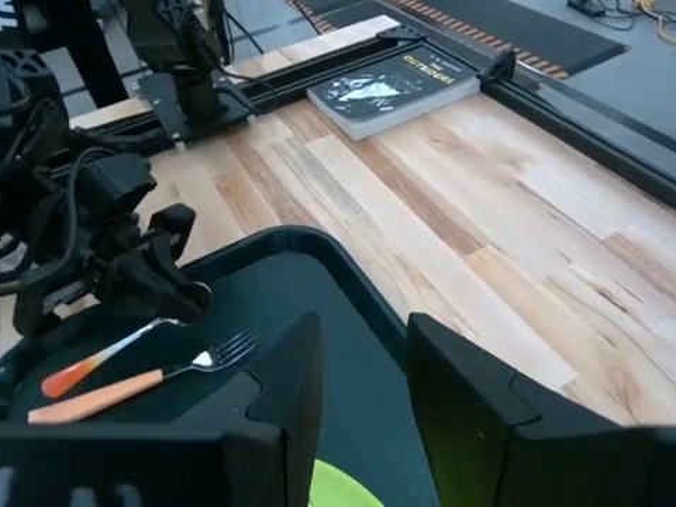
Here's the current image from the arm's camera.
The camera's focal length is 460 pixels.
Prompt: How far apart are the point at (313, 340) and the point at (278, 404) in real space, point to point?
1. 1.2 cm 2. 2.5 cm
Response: 2. 2.5 cm

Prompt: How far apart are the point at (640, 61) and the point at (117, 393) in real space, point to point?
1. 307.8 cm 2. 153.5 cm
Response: 1. 307.8 cm

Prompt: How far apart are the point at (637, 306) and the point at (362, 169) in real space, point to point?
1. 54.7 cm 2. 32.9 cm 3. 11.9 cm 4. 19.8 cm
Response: 2. 32.9 cm

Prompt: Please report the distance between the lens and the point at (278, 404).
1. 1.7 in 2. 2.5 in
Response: 2. 2.5 in

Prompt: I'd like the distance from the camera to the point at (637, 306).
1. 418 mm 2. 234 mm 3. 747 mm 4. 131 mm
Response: 1. 418 mm

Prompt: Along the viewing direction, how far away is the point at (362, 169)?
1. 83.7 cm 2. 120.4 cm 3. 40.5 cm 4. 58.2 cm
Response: 4. 58.2 cm

